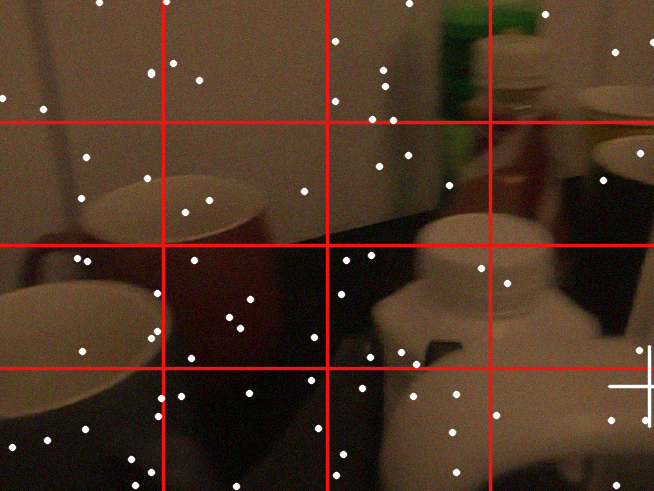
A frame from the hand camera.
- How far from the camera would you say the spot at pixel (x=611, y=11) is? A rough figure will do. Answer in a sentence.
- That's 544 mm.
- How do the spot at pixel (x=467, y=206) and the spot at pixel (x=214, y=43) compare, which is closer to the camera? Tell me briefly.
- The spot at pixel (x=467, y=206), it seems.
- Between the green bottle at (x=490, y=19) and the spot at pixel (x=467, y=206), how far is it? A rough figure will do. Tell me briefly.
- 132 mm or so.
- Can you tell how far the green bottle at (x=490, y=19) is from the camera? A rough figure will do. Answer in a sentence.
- That's 399 mm.
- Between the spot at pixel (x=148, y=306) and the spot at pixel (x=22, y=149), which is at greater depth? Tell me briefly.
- The spot at pixel (x=22, y=149).
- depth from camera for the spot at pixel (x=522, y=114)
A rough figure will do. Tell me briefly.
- About 305 mm from the camera.
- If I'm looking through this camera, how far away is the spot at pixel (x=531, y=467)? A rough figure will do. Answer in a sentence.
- I'd say 72 mm.
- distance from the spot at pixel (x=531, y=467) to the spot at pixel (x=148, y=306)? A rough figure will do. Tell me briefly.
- Roughly 211 mm.
